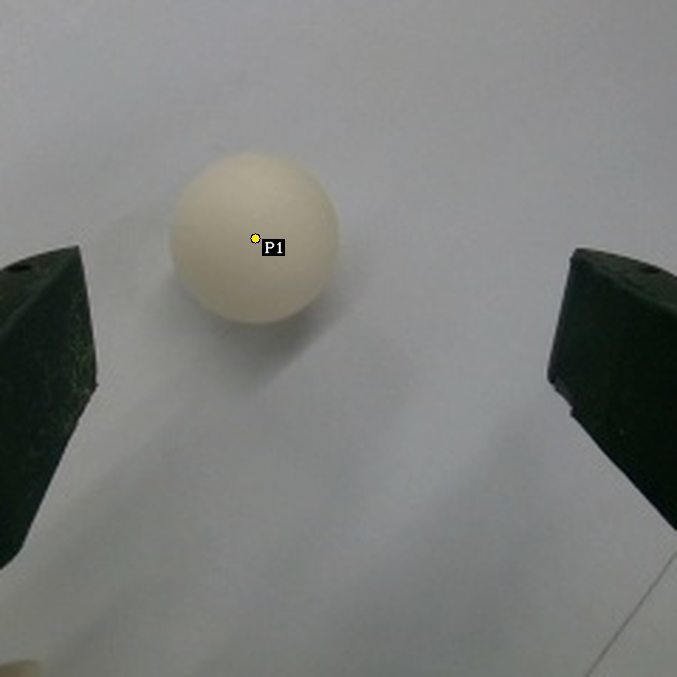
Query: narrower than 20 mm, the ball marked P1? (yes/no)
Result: No.
